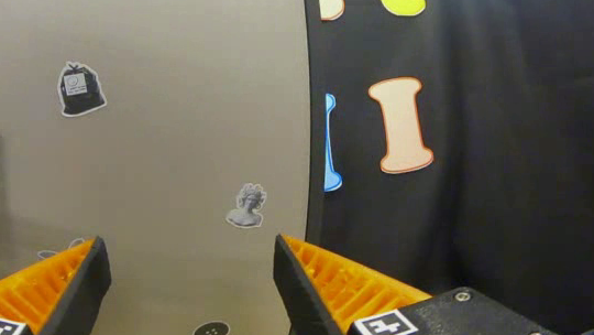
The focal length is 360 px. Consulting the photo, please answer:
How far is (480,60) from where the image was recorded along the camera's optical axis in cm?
91.8

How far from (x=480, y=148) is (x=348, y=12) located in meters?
0.583

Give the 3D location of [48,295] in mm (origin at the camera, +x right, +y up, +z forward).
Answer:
(-80, -59, 97)

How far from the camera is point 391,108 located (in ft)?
3.038

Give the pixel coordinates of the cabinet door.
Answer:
(142,120)

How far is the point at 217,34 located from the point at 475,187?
3.030 feet

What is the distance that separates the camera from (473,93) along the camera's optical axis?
939 millimetres

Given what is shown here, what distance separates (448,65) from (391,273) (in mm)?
677

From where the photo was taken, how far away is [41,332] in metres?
0.075

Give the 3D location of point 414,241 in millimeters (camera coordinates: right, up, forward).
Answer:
(336, -246, 942)

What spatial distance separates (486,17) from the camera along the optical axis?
2.913 feet

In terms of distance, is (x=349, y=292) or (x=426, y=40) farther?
(x=426, y=40)

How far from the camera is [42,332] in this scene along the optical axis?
0.247 ft

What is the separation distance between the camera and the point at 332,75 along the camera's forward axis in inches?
35.39

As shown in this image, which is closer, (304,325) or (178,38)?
(304,325)

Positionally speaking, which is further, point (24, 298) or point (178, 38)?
point (178, 38)

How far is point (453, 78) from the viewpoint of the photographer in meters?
0.965

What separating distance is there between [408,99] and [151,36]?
84.5 cm
